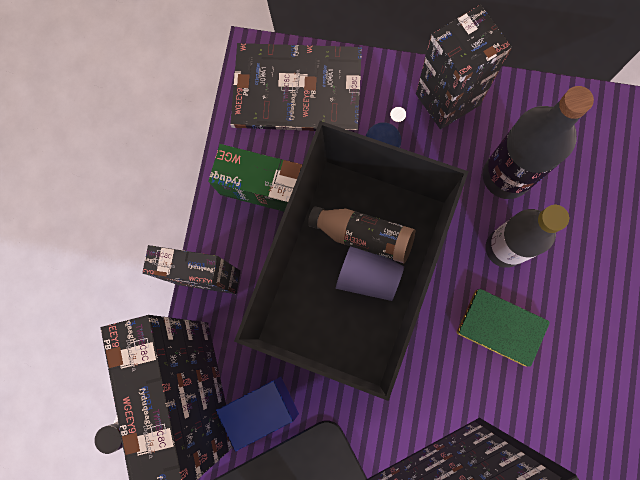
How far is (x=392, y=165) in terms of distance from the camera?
856 mm

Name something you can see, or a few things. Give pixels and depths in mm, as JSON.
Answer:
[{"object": "box", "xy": [166, 396], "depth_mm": 648}]

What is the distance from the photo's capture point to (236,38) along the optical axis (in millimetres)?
1007

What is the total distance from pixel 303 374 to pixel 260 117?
1.310 feet

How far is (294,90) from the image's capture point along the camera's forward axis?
973 mm

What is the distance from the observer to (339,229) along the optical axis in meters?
0.85

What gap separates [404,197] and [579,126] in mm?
292

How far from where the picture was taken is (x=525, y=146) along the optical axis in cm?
75.3

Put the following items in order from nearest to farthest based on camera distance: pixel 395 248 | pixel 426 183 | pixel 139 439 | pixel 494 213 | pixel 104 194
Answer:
pixel 139 439
pixel 395 248
pixel 426 183
pixel 494 213
pixel 104 194

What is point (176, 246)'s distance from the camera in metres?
1.63

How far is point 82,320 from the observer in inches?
63.35

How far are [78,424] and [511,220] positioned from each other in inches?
49.26

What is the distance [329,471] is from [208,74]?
1178mm

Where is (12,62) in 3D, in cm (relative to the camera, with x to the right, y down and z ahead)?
(-86.0, -49.7, 173.6)

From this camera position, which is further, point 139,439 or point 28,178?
point 28,178

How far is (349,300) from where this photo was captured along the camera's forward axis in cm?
92.7

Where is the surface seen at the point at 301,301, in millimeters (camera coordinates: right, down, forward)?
(-28, 92, 930)

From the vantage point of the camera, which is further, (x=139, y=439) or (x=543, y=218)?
(x=543, y=218)
